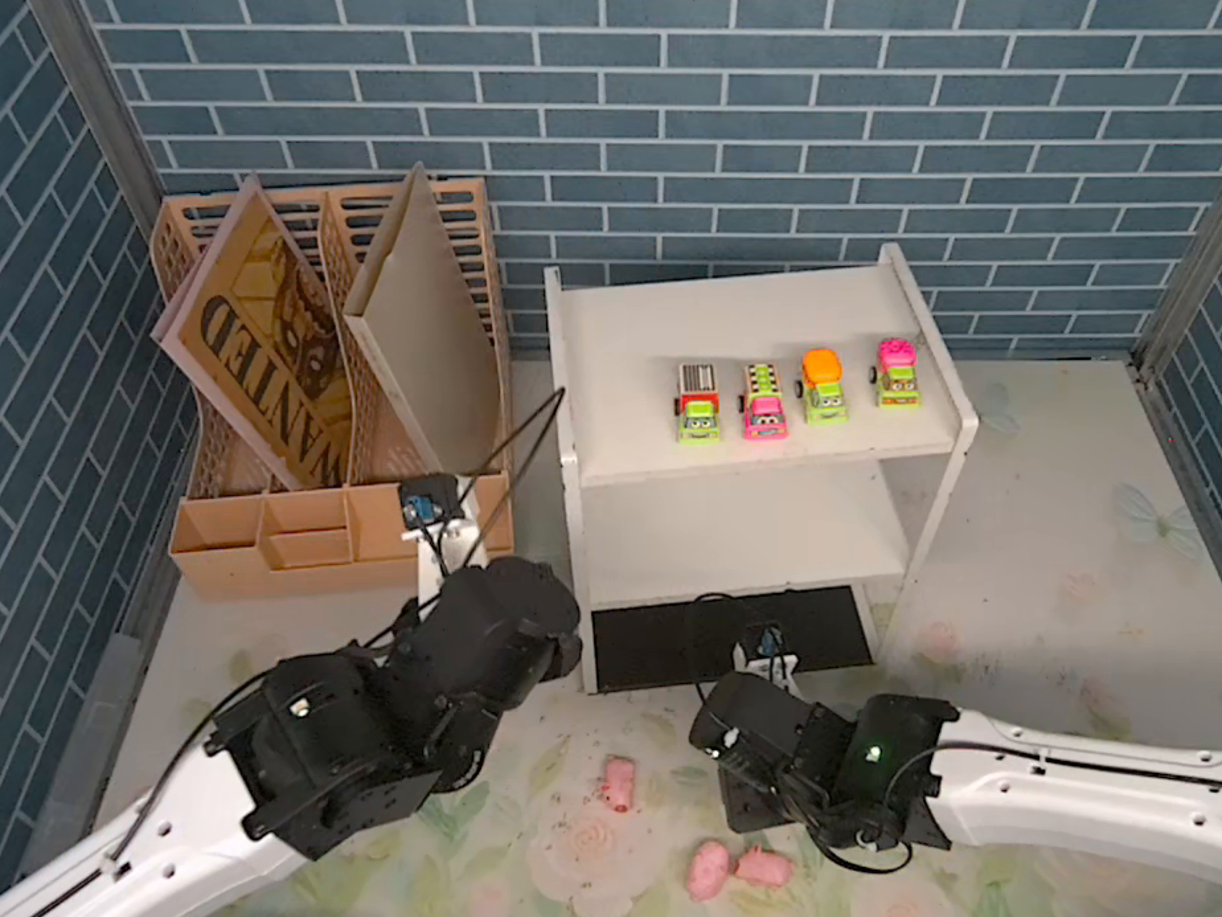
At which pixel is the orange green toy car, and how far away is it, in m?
(819, 387), 0.697 m
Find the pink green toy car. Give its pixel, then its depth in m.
(894, 371), 0.707 m
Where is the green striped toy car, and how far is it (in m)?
(766, 418), 0.684 m
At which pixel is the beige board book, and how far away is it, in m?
(414, 307), 0.978 m
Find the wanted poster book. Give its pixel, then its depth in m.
(255, 319), 0.945 m
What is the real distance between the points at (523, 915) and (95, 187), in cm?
82.3
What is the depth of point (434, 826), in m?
0.863
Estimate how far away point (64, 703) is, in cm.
93.5
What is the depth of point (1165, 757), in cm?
49.8
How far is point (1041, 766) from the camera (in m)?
0.523
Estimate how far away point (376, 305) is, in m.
0.851
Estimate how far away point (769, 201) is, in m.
1.093
